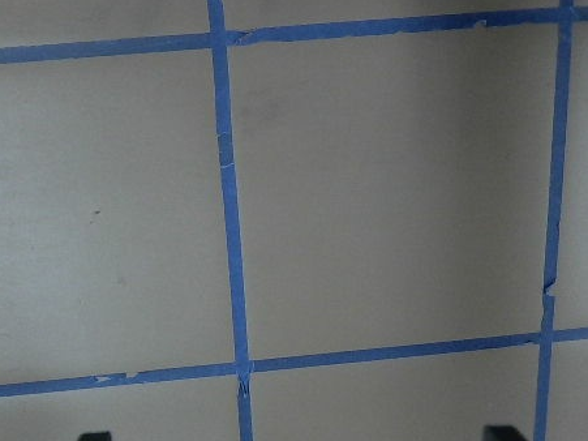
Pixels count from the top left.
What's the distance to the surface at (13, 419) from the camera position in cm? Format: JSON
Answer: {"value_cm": 44.3}
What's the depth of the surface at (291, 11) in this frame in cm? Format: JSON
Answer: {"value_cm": 39.9}
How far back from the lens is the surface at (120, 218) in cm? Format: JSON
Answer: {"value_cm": 41.7}
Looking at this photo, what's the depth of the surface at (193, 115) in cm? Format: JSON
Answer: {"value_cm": 40.6}
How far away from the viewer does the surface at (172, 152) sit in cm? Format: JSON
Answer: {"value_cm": 41.0}
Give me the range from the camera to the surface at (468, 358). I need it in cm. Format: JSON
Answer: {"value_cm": 48.2}
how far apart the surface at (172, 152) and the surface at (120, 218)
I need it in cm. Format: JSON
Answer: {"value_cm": 6.0}
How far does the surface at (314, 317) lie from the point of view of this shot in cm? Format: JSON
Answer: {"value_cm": 45.6}
